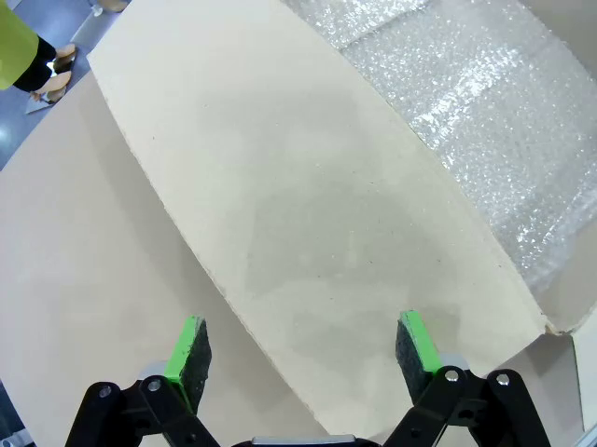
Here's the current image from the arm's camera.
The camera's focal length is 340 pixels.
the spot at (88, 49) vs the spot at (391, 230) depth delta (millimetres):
1232
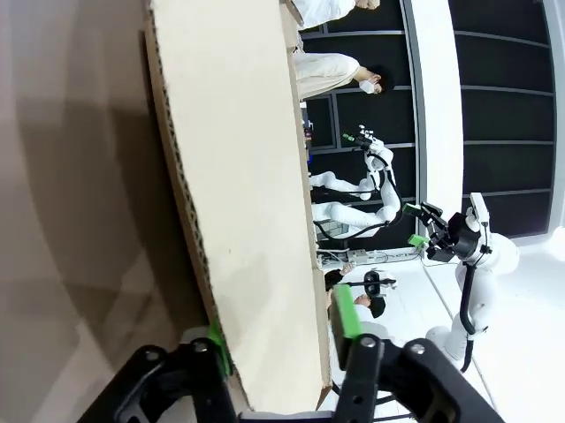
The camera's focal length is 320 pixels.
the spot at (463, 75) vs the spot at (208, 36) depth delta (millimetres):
3710
